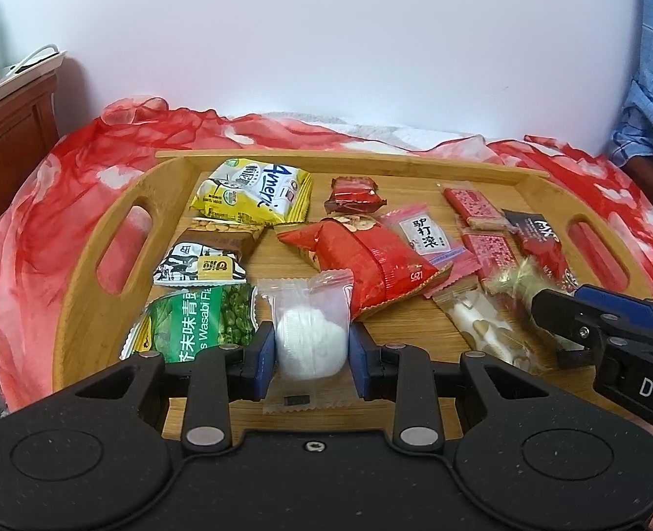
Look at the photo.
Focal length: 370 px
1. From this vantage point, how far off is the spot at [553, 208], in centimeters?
It's roughly 27.8 centimeters from the lens.
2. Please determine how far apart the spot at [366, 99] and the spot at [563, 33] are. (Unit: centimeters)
About 36.1 centimeters.
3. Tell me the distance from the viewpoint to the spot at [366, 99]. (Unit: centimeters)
Looks like 50.1 centimeters.
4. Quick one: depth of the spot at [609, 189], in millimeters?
Its depth is about 406 millimeters.
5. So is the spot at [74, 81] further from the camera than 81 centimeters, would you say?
no
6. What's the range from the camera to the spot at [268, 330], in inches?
It's 5.3 inches away.
